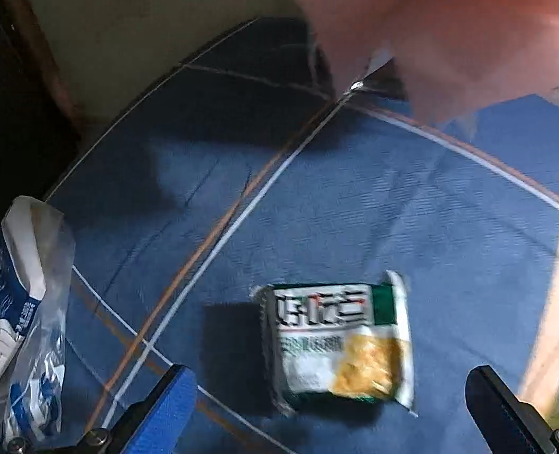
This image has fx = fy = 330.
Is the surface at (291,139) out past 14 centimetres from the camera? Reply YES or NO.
YES

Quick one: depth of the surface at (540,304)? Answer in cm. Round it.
I'd estimate 14 centimetres.

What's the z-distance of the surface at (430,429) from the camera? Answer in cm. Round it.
I'd estimate 12 centimetres.

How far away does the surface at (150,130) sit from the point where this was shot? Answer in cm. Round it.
Depth: 27 centimetres.

